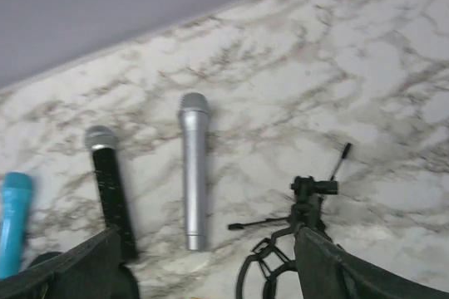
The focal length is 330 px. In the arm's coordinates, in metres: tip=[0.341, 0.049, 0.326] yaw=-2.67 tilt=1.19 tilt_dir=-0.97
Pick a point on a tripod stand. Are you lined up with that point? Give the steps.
Tripod stand: pixel (308, 208)
Where the gripper would land if lowered vertically: (289, 271)
Error right in the image ≈ 0.039 m
Error up in the image ≈ 0.044 m
Image right, in the arm's axes = (cos(yaw), sin(yaw)) = (cos(-2.67), sin(-2.67)) = (-0.891, -0.454)
Image up, in the arm's axes = (-sin(yaw), cos(yaw)) = (0.454, -0.891)
Move = error right · image right + error up · image up = 0.039 · (-0.891, -0.454) + 0.044 · (0.454, -0.891) = (-0.015, -0.057) m
Goal = tip + move = (0.341, 0.049) + (-0.015, -0.057) = (0.326, -0.008) m
Length of the move = √((-0.015)² + (-0.057)²) = 0.059 m
Lined up (within 0.02 m)? 0.059 ≥ 0.02, so no
